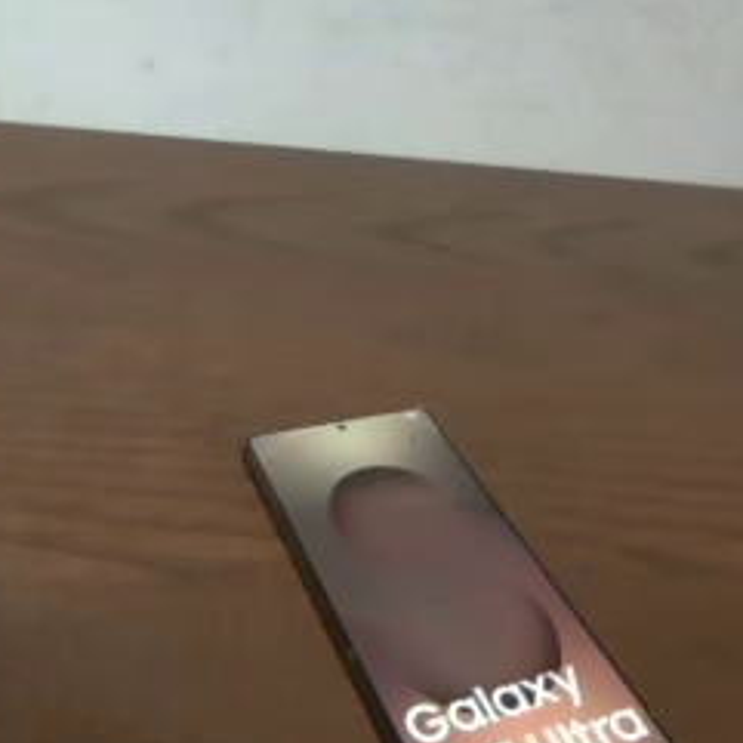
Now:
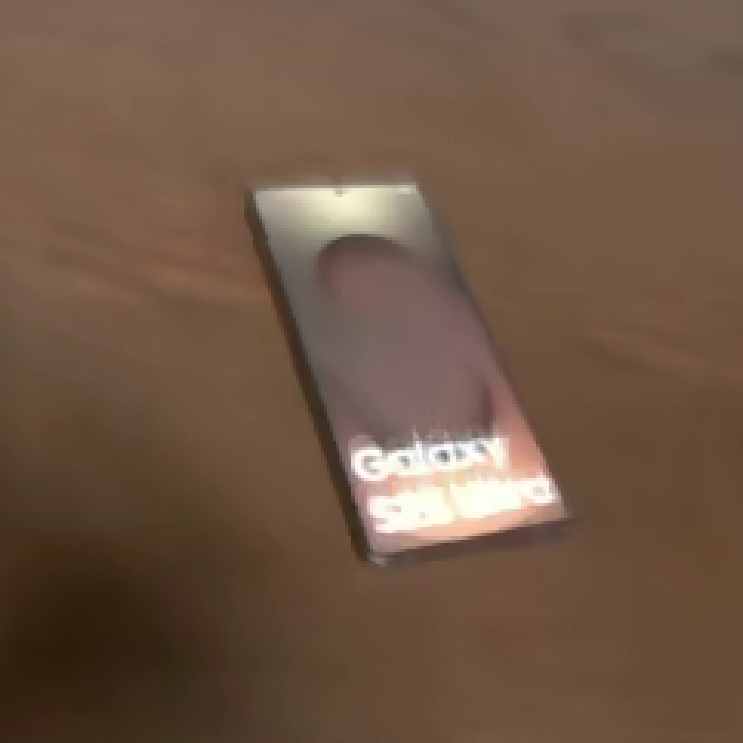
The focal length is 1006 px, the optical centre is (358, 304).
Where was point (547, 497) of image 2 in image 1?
[638, 732]
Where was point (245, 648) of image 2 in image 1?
out of view
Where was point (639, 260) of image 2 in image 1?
[676, 455]
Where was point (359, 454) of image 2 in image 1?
[411, 713]
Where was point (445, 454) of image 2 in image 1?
[512, 697]
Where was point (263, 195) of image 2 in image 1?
[260, 441]
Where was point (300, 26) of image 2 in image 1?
[279, 277]
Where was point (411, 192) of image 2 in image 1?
[419, 417]
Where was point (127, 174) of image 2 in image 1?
[113, 441]
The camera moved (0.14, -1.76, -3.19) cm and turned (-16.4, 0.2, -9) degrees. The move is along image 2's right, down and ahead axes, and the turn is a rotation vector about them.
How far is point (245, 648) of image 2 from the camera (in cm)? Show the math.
In image 1: out of view, so can't triangulate
Depth by eye ≈ 28.7 cm
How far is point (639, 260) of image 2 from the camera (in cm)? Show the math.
In image 1: (676, 455)
Lens distortion: small
Corrected for the turn = (676, 455) rotated by (16.4, -0.2, 9) degrees = (665, 214)
Shift in y = 214 - 260 = -46 px
Pixels from centre = 214 - 304 = -90 px
Depth = (focal length * move down - pixels from centre * move ahead) / shift = (1006 * (-1.76) - (-90) * (-3.19)) / (-46) = (-1770.56 - 287.1) / (-46) = -2057.66 / (-46) = 44.7 cm
